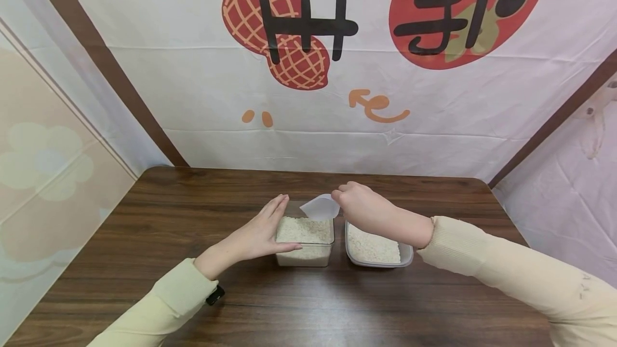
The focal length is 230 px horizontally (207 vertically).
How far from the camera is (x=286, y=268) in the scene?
1.567 feet

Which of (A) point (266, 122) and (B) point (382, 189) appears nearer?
(A) point (266, 122)

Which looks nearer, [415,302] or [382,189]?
[415,302]

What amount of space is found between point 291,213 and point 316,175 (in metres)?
0.196

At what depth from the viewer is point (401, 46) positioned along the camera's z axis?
1.369ft

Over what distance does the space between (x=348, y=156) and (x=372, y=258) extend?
29.5cm

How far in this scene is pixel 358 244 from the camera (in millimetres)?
505

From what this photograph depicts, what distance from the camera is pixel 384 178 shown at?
2.287ft

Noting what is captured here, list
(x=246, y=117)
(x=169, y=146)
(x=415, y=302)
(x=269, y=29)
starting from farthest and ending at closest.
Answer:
(x=169, y=146) > (x=246, y=117) > (x=415, y=302) > (x=269, y=29)

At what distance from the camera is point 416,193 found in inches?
25.22

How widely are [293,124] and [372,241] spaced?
34.8 centimetres

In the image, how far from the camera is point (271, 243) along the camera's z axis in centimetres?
37.6

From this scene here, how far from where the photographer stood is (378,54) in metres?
0.428

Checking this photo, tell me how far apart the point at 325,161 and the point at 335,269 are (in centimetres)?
31.0

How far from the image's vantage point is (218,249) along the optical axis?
13.95 inches

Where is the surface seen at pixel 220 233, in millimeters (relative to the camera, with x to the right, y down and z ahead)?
(-226, 151, 525)

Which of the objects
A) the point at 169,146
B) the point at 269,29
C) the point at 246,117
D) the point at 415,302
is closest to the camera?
the point at 269,29

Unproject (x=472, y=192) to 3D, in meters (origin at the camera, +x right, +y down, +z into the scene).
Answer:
(0.440, 0.059, 0.669)

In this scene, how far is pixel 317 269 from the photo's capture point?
19.00 inches

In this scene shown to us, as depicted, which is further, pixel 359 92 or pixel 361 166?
pixel 361 166

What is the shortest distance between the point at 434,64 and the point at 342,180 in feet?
1.248

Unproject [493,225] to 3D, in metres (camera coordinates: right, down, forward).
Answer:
(0.436, 0.145, 0.582)

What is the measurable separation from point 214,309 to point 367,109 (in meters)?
0.533
